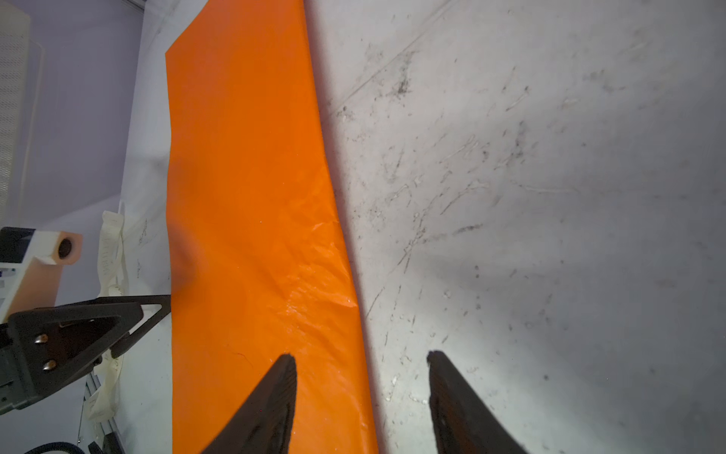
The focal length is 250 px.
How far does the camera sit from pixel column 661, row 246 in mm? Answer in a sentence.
It's about 88 mm away.
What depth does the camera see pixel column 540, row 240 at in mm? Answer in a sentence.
Pixel column 540, row 240 sits about 107 mm away.
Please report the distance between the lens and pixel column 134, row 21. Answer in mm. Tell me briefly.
525 mm or so.
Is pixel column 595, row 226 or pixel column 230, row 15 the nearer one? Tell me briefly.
Closer: pixel column 595, row 226
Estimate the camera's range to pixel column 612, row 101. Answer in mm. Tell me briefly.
98 mm, roughly.
